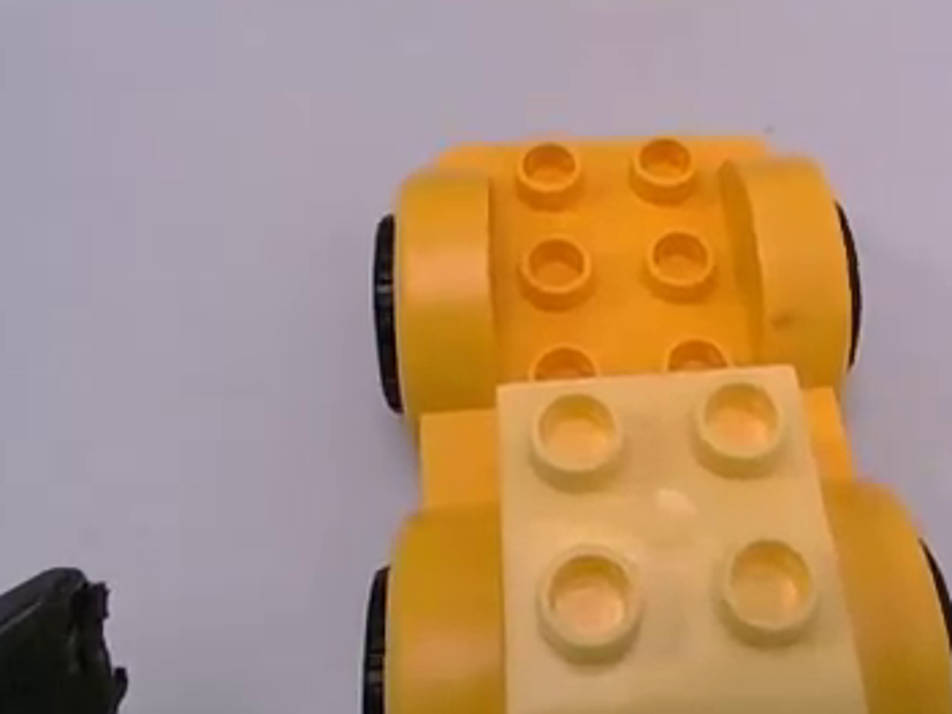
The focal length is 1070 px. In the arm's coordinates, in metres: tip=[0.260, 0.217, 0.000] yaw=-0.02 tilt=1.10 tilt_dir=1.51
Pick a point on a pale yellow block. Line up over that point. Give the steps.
Pale yellow block: pixel (682, 661)
Where the gripper would land: (624, 625)
Error right in the image ≈ 0.005 m
Error up in the image ≈ -0.003 m
Image right, in the arm's axes = (cos(yaw), sin(yaw)) = (cos(-0.02), sin(-0.02)) = (1.000, -0.020)
Image up, in the arm's axes = (-sin(yaw), cos(yaw)) = (0.020, 1.000)
Move = error right × image right + error up × image up = 0.005 × (1.000, -0.020) + (-0.003) × (0.020, 1.000) = (0.005, -0.003) m
New position = tip + move = (0.260, 0.217) + (0.005, -0.003) = (0.265, 0.214) m
Distance to move = √(0.005² + (-0.003)²) = 0.006 m
Lined up to begin with (within 0.02 m)? 0.006 < 0.02, so yes
